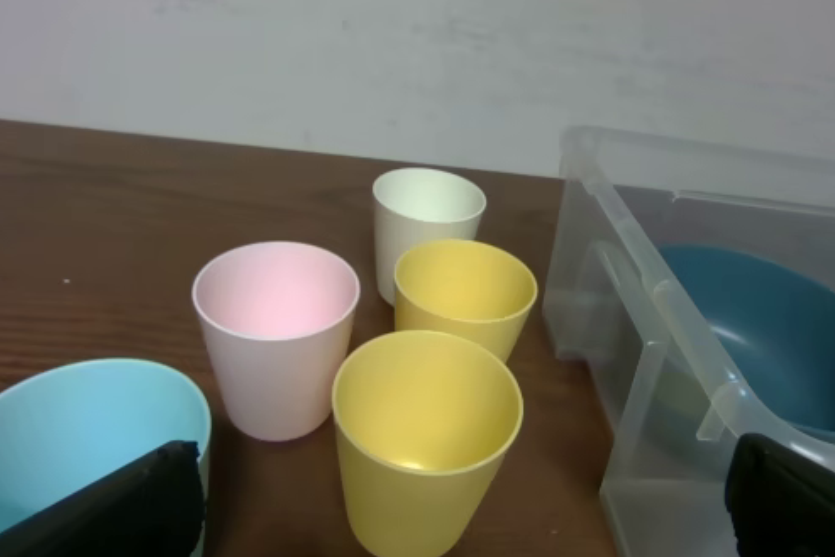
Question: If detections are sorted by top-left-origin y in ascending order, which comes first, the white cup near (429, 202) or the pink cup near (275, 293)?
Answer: The white cup

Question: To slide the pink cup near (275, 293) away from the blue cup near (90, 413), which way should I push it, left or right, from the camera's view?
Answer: Right

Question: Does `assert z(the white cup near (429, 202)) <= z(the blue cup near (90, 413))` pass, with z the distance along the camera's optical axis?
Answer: No

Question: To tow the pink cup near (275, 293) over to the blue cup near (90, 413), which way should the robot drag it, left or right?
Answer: Left

